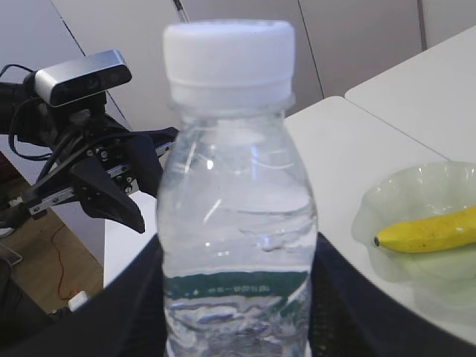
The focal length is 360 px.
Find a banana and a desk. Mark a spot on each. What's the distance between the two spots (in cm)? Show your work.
Banana: pixel (431, 233), depth: about 46.1 cm
Desk: pixel (357, 126), depth: about 75.9 cm
Gap in the image plane: about 16.4 cm
Depth gap = 75.9 - 46.1 = 29.8 cm
Straight-line distance = sqrt(gap in the image plane^2 + depth gap^2) = sqrt(16.4^2 + 29.8^2) = 34.0 cm
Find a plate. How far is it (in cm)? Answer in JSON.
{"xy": [387, 201], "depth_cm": 52.3}
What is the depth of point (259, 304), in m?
0.09
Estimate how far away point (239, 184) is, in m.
0.09
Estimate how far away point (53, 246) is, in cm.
241.1
